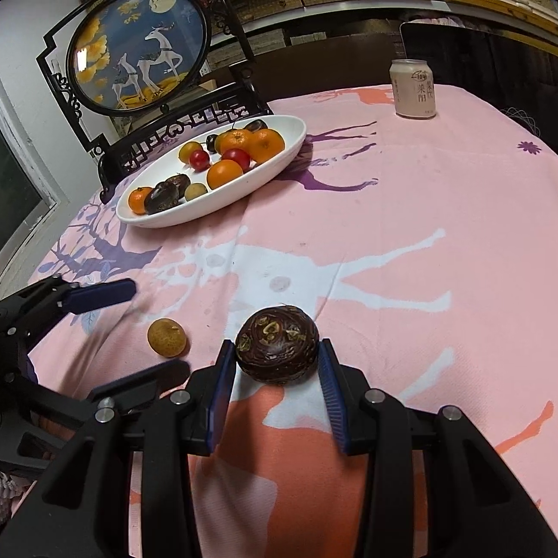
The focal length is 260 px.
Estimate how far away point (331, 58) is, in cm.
78.0
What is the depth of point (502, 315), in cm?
10.4
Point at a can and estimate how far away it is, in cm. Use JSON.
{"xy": [410, 76], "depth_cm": 24.2}
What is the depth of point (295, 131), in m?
0.283
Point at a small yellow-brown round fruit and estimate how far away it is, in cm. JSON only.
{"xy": [166, 336], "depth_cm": 14.7}
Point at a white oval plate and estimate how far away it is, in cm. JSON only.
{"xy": [290, 126], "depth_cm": 29.9}
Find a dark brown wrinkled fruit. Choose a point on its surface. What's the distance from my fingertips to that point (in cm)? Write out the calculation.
Where the fingertips would meet: at (281, 353), depth ≈ 12.9 cm
Dark brown wrinkled fruit: at (276, 344), depth ≈ 11.3 cm
Forward = object depth − fingertip depth = 11.3 − 12.9 = -1.6 cm
Right of the fingertips ≈ -0.2 cm
Down from the fingertips ≈ -0.9 cm
Straight-line distance = √(forward² + right² + down²) = √((-1.6)² + (-0.2)² + (-0.9)²) = 1.8 cm
